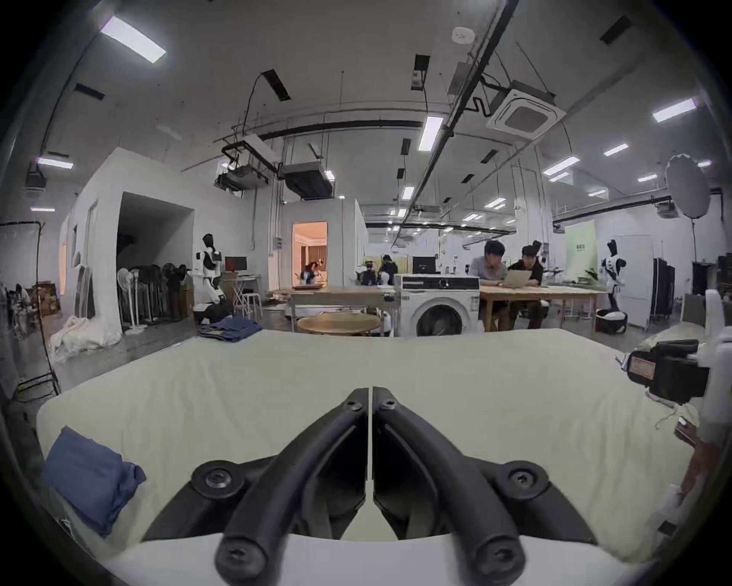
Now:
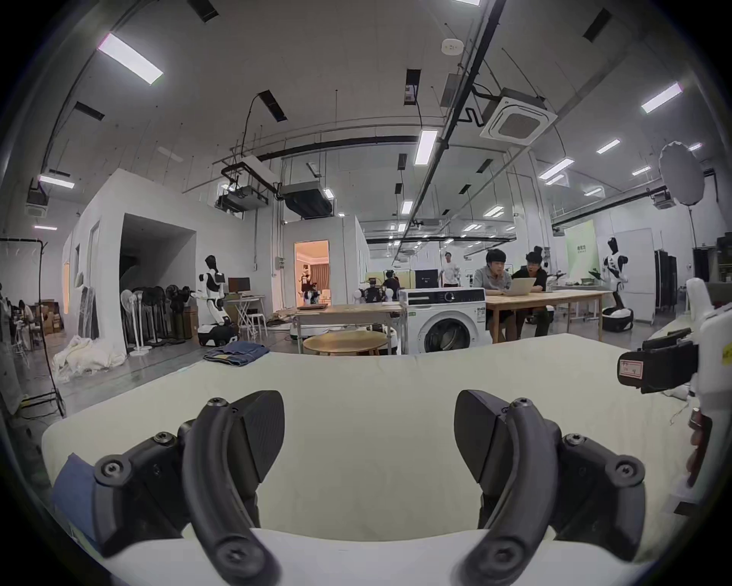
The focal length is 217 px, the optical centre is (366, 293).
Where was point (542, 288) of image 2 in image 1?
[538, 283]
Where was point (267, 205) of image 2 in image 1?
[266, 184]
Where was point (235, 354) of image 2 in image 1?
[228, 330]
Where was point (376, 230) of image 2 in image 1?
[376, 214]
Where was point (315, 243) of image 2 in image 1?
[314, 224]
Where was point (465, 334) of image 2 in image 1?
[458, 322]
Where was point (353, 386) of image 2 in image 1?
[343, 365]
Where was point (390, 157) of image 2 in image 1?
[393, 141]
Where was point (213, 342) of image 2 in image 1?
[208, 321]
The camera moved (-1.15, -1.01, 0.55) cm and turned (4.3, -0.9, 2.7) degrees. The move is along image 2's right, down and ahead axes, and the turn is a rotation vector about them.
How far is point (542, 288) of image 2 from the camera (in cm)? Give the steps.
In image 1: (538, 283)
Lens distortion: too large to triangulate
Depth by eye ≈ 193.5 cm
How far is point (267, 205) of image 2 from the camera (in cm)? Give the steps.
In image 1: (266, 184)
Lens distortion: too large to triangulate
Depth by eye ≈ 554.3 cm
